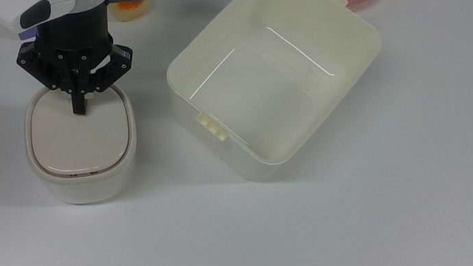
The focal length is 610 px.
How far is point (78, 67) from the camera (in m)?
0.67
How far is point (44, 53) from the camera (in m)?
0.66
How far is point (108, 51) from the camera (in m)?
0.66
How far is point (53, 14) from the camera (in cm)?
56.6
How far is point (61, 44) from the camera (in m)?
0.62
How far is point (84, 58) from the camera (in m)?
0.65
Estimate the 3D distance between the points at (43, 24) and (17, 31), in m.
0.06
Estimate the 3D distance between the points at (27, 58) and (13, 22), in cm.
13.2
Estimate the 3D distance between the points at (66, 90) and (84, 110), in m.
0.04
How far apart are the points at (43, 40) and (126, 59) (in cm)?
9.5
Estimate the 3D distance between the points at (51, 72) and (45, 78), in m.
0.02
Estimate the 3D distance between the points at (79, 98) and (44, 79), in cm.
4.9
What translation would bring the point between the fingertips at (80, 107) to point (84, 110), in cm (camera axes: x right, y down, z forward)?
0.6, 0.2, -1.4
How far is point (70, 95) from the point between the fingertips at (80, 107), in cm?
3.1
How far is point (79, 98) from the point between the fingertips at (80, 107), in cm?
3.2
